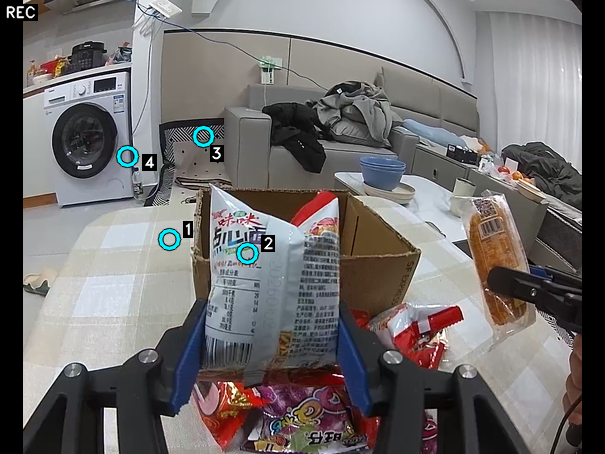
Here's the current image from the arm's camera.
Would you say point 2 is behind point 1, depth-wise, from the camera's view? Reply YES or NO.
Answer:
NO
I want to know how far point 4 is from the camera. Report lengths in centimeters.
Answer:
163.3 cm
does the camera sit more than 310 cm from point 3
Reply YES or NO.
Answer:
NO
